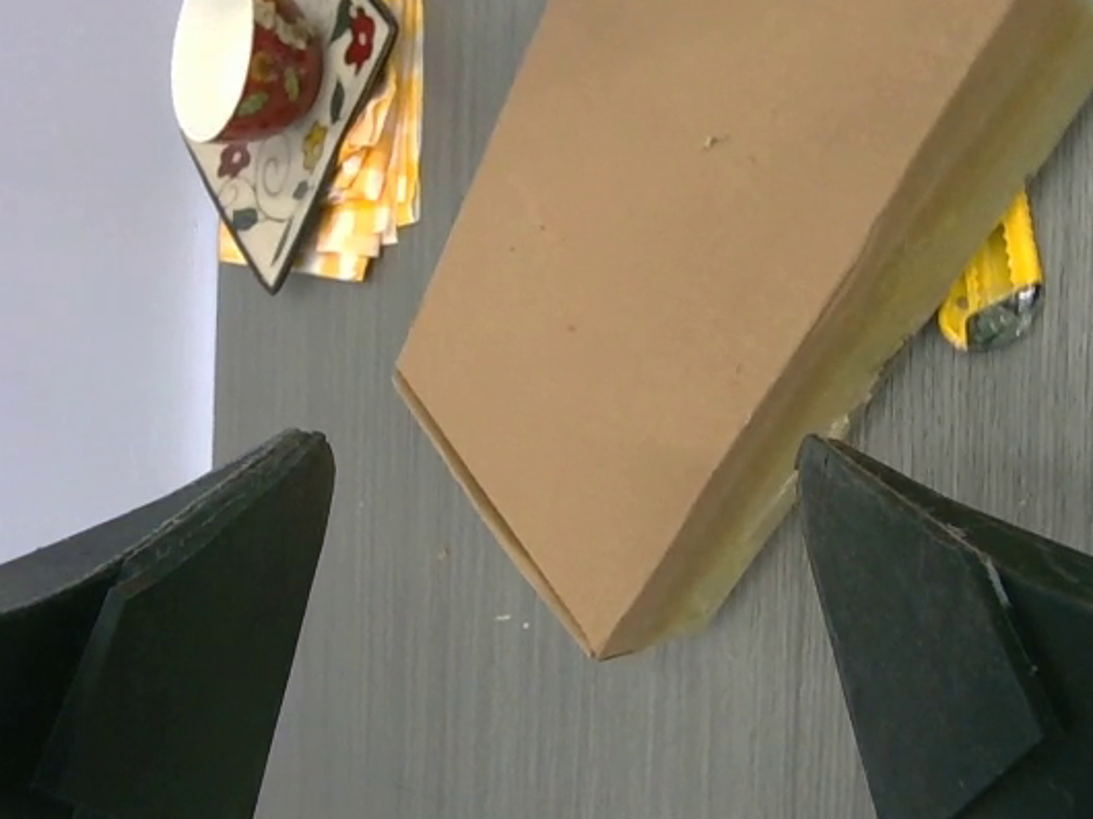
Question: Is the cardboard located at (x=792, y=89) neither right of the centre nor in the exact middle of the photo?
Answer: no

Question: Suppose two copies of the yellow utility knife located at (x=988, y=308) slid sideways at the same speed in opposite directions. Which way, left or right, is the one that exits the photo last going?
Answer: left

